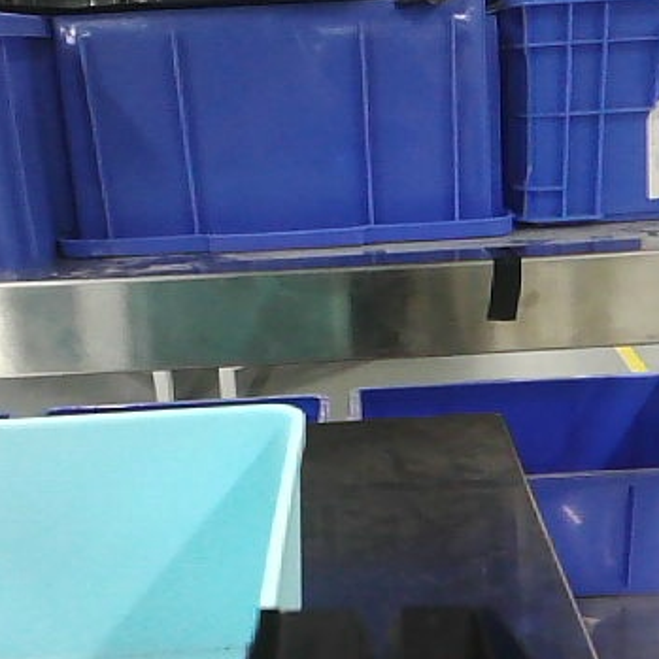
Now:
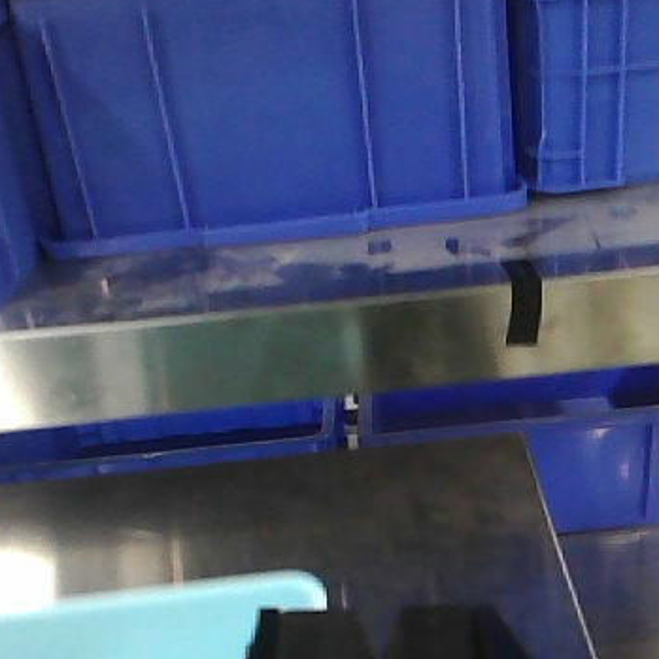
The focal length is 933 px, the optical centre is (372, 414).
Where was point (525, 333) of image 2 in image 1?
[505, 308]
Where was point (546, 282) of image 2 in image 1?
[525, 259]
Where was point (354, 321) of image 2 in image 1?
[344, 289]
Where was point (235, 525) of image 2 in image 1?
hidden
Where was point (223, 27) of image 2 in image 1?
[244, 52]
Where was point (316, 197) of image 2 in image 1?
[318, 212]
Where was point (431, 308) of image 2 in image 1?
[418, 280]
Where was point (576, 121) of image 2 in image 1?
[559, 157]
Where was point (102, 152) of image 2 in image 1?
[125, 159]
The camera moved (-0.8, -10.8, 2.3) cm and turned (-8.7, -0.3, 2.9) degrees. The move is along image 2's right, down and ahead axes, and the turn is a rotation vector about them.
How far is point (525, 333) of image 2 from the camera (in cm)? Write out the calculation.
Match in image 1: (505, 308)
Lens distortion: small
With the camera's turn undone = (505, 308) rotated by (8.7, 0.3, -2.9) degrees = (505, 154)
Disparity in y = 154 − 333 = -179 px
Pixels from centre = 154 − 414 = -260 px
Depth = (focal length × move down − pixels from centre × move ahead) ÷ disparity = (933 × (-10.8) − (-260) × 2.3) ÷ (-179) = (-10076.4 − (-598)) ÷ (-179) = -9478.4 ÷ (-179) = 53.0 cm
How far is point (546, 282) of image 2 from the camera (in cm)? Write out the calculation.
Match in image 1: (525, 259)
Lens distortion: small
With the camera's turn undone = (525, 259) rotated by (8.7, 0.3, -2.9) degrees = (524, 100)
Disparity in y = 100 − 282 = -182 px
Pixels from centre = 100 − 414 = -314 px
Depth = (focal length × move down − pixels from centre × move ahead) ÷ disparity = (933 × (-10.8) − (-314) × 2.3) ÷ (-182) = (-10076.4 − (-722.2)) ÷ (-182) = -9354.2 ÷ (-182) = 51.4 cm
